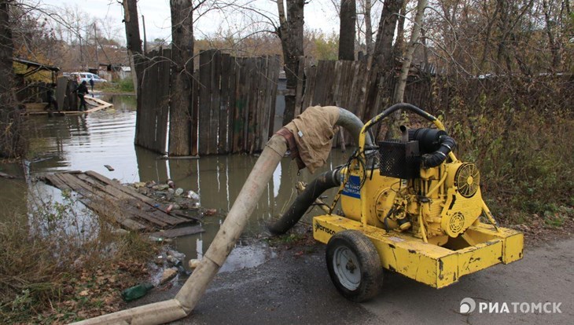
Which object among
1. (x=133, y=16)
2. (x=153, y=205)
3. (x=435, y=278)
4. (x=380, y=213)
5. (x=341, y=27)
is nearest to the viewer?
(x=435, y=278)

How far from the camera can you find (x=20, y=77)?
18.0 metres

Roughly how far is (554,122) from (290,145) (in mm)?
6325

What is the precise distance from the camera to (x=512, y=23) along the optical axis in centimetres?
930

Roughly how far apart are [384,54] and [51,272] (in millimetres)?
9758

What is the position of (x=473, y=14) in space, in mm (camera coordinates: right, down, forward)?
(4985, -3956, 11617)

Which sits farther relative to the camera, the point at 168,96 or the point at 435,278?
the point at 168,96

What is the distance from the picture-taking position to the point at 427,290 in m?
4.20

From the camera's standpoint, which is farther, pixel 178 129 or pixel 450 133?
pixel 178 129

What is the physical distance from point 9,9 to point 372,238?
9.46 metres

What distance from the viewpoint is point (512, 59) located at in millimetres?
9625

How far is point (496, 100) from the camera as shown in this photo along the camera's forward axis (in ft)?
26.2

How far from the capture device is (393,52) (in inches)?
500

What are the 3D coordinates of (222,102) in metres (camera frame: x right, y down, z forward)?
(-1.56, -1.44, 10.45)

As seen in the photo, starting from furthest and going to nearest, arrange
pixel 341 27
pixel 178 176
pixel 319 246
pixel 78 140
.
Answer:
pixel 341 27
pixel 78 140
pixel 178 176
pixel 319 246

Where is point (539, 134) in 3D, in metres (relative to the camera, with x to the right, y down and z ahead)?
(4.51, -0.50, 7.78)

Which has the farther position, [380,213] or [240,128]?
[240,128]

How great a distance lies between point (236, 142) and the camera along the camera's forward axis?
10820mm

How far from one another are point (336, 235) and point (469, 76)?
5.79 meters

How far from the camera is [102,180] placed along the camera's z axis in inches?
321

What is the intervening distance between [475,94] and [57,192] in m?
7.76

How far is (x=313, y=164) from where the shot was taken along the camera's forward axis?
13.6 ft

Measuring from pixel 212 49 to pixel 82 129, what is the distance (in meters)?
8.81
